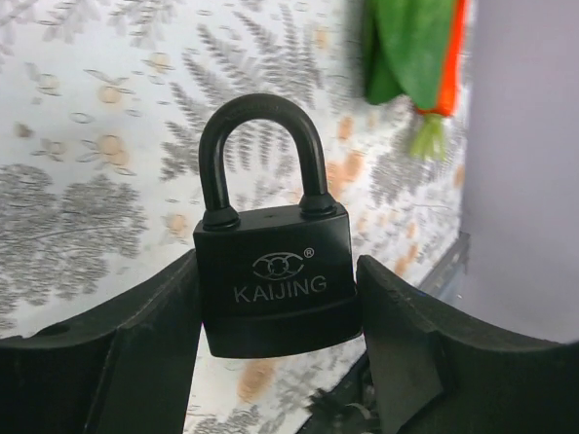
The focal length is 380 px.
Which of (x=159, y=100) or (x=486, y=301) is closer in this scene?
(x=159, y=100)

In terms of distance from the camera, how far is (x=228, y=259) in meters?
0.124

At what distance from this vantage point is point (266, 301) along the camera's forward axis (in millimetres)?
127

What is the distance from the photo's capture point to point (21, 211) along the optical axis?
164 mm

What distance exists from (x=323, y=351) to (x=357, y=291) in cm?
28.7

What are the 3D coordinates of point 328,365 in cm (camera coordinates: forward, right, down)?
(40.9, 4.1, 15.9)

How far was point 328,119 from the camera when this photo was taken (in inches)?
12.55

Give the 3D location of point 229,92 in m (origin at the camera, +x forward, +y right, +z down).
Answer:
(0.236, -0.037, -0.077)

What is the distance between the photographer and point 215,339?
132 millimetres

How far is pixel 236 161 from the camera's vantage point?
0.252 m

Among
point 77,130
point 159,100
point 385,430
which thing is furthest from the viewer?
point 159,100

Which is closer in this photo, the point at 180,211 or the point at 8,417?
the point at 8,417

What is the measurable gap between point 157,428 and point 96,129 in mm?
145

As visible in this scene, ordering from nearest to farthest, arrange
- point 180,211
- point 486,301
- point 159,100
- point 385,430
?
point 385,430
point 159,100
point 180,211
point 486,301

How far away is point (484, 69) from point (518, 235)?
0.938 feet

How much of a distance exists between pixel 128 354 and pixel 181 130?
0.168m

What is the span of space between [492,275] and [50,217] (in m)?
0.749

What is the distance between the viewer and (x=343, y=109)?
33.4cm

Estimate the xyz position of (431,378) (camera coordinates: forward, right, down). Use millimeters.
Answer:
(69, 25, 29)

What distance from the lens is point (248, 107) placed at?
0.116 metres

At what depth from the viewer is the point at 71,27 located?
0.164 metres

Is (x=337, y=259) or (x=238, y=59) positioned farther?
(x=238, y=59)

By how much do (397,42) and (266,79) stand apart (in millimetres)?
114
